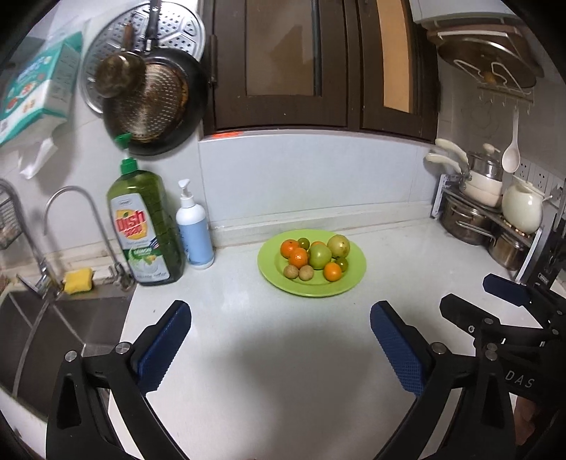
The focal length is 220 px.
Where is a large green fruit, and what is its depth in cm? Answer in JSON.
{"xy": [320, 256], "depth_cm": 40.3}
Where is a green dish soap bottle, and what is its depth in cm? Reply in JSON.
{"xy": [145, 230], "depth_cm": 32.3}
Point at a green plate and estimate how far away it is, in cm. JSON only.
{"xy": [354, 280], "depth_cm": 37.9}
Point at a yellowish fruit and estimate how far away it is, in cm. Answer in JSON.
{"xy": [339, 246], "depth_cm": 42.7}
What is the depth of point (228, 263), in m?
0.46
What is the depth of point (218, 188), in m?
0.45
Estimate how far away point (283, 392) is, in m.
0.23
